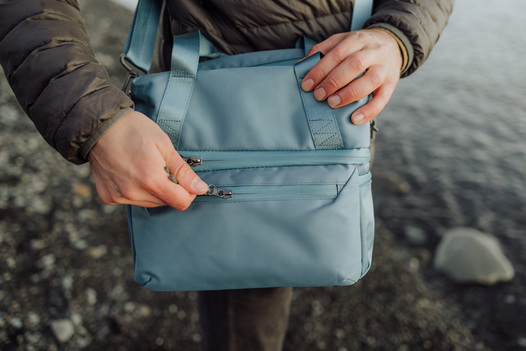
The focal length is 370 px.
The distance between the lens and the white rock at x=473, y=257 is 106.6 centimetres.
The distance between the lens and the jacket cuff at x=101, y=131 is 38.7 centimetres.
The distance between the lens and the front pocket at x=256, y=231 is 45.4 centimetres.
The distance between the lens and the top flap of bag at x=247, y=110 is 45.8 centimetres.
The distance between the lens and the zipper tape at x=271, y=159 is 46.8 centimetres.
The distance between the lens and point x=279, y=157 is 46.7 centimetres.
